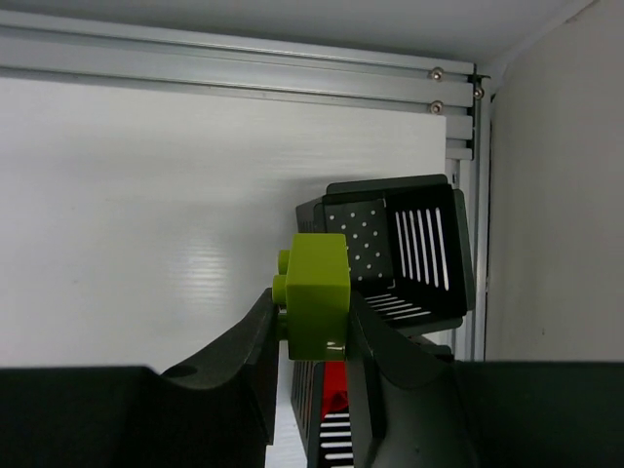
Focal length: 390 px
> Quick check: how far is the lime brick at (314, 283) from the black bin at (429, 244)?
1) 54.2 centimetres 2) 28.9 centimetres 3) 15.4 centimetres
3
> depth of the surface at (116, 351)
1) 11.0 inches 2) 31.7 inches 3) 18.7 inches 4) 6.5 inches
1
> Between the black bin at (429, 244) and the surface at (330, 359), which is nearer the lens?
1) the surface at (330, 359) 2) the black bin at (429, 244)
1
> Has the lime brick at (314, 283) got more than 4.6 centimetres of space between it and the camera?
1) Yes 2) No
1
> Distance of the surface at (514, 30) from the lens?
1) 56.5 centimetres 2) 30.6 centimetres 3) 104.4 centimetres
2
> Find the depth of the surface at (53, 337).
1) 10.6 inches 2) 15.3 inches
1
